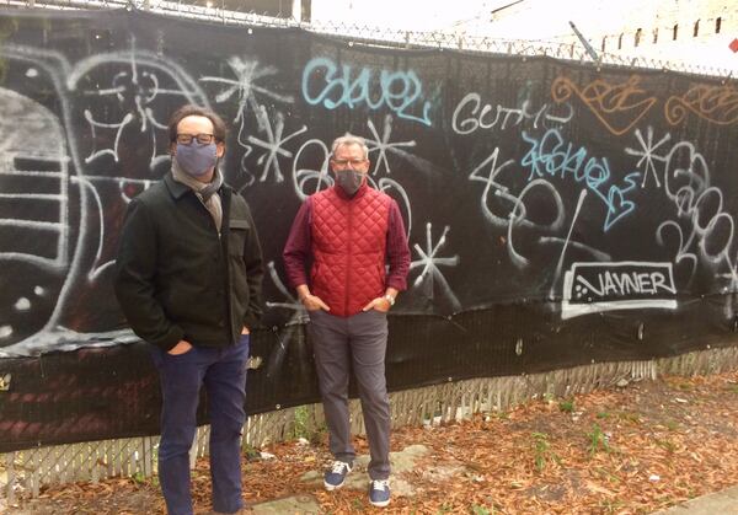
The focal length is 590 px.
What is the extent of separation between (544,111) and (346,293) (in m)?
2.12

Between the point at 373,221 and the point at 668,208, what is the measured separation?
293cm

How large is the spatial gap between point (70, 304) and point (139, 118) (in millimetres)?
1025

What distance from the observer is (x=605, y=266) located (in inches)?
185

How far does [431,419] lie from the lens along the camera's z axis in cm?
429

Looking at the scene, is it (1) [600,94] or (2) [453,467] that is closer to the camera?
(2) [453,467]

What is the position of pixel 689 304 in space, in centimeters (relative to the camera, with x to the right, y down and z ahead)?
(277, 40, 513)

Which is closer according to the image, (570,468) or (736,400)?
(570,468)

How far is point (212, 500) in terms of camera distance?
10.1 ft

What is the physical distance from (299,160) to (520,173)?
65.5 inches

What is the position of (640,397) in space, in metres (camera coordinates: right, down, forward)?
(2.23, 1.15, 4.88)

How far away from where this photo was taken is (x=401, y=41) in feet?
12.3

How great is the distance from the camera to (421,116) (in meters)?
3.85

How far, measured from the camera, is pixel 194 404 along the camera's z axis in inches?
108

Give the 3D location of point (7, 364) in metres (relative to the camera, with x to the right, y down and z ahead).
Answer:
(-1.81, 0.54, 2.97)

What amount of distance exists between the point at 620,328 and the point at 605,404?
635mm

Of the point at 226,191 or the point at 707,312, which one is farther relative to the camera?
the point at 707,312

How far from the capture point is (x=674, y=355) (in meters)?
5.20

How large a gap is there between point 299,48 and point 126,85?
987 millimetres

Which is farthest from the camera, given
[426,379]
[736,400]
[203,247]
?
[736,400]

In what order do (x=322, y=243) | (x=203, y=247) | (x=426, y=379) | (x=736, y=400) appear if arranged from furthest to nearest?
1. (x=736, y=400)
2. (x=426, y=379)
3. (x=322, y=243)
4. (x=203, y=247)

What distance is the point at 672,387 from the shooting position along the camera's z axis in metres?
5.09

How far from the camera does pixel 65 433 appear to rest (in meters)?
3.17
